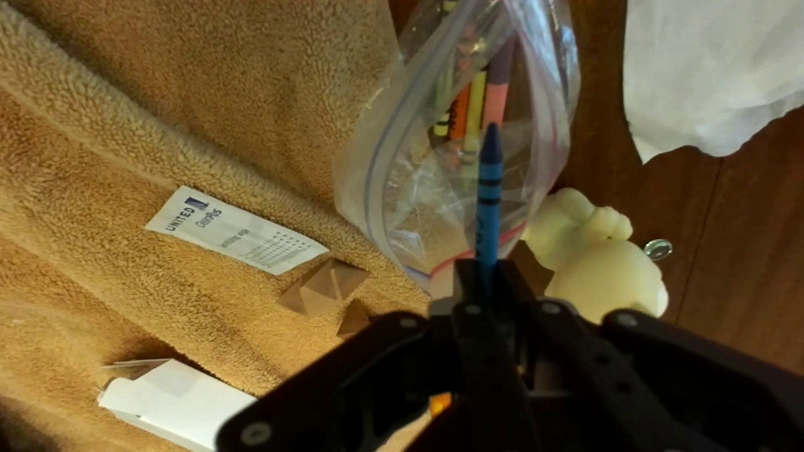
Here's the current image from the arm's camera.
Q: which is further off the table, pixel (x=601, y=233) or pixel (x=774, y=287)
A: Pixel (x=601, y=233) is higher.
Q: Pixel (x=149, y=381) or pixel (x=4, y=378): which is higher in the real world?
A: Pixel (x=149, y=381) is higher.
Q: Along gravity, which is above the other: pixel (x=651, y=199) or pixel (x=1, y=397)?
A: Pixel (x=1, y=397) is higher.
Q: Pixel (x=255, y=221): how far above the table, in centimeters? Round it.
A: It's 3 cm up.
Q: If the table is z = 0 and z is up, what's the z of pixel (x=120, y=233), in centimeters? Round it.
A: Its height is 2 cm.
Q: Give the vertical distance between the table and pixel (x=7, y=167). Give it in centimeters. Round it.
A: Its height is 3 cm.
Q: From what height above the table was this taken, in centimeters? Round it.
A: The camera is at 21 cm.
